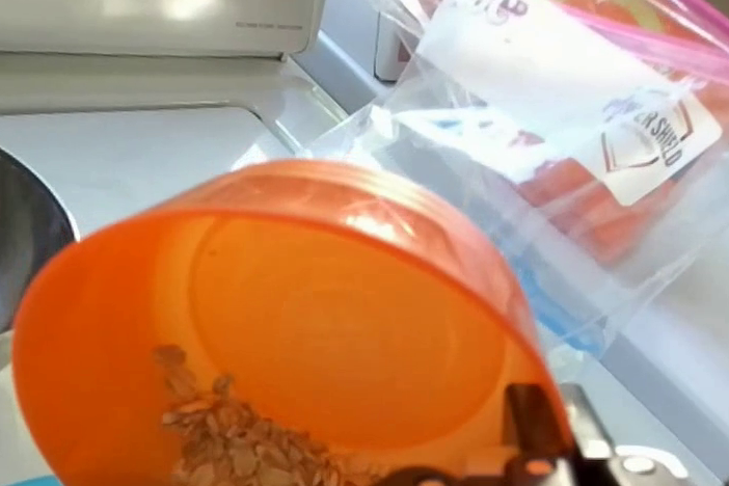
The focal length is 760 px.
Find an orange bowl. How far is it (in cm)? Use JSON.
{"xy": [273, 340], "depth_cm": 19.5}
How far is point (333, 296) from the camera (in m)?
0.185
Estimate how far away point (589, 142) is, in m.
0.300
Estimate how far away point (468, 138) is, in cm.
31.9
